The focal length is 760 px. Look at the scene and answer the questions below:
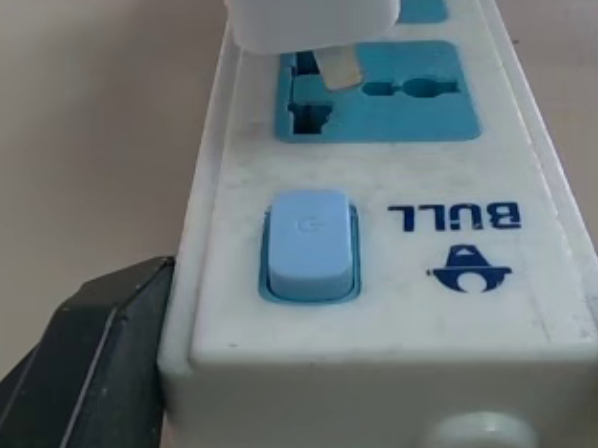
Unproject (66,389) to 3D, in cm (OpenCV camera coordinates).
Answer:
(-2.2, 1.5, 7.0)

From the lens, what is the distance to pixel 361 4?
0.102m

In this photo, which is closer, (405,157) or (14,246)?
(405,157)

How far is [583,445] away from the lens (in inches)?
3.83

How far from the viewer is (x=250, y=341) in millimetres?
91

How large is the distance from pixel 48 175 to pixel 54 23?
75mm

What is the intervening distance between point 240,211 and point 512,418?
0.047 meters

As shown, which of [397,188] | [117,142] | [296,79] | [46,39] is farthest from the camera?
[46,39]

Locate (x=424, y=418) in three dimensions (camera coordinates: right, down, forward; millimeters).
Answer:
(16, 25, 95)

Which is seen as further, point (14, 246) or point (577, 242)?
point (14, 246)

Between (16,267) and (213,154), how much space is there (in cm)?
5.2

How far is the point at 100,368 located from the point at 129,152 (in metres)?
0.109

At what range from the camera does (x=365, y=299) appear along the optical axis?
0.096 meters

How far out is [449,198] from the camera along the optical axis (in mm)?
110

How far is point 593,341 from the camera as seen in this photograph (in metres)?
0.088

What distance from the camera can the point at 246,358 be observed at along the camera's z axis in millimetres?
89

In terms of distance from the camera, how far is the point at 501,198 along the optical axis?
0.110 metres
